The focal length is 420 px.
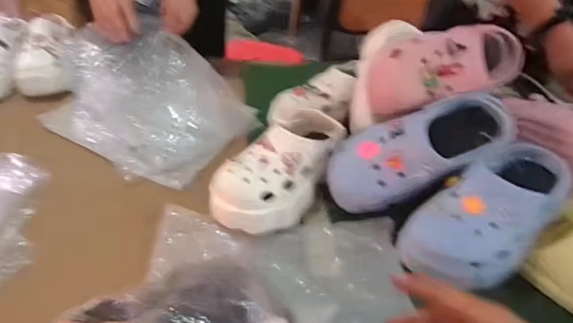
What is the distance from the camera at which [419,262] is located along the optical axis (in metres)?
0.581

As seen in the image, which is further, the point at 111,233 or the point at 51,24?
the point at 51,24

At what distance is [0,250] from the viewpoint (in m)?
0.523

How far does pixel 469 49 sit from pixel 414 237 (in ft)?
0.920

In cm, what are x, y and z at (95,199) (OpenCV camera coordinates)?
(-27.0, 5.3, 56.1)

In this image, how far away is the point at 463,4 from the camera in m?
1.144

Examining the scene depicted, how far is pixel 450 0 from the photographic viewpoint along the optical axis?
121.0 cm

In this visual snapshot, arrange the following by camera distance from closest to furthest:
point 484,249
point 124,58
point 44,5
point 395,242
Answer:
point 484,249 → point 395,242 → point 124,58 → point 44,5

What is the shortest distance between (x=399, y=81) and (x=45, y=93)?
69.3 centimetres

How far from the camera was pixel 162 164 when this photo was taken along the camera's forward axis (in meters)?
0.697

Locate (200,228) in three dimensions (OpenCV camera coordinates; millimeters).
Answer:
(-128, 97, 605)

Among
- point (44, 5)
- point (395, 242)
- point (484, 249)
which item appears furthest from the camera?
point (44, 5)

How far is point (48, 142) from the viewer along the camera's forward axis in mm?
877

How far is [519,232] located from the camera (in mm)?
571

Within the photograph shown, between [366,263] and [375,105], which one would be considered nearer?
[366,263]

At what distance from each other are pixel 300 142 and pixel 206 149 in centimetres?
24.5

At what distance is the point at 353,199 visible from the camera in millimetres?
631

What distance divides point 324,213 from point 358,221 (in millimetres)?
53

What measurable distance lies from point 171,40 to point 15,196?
0.425 metres

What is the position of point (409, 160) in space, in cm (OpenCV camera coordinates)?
(15.9, -0.2, 58.8)

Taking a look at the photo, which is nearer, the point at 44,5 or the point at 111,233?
the point at 111,233

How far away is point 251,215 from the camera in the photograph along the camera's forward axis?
1.915 feet

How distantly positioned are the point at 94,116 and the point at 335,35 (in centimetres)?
130.0
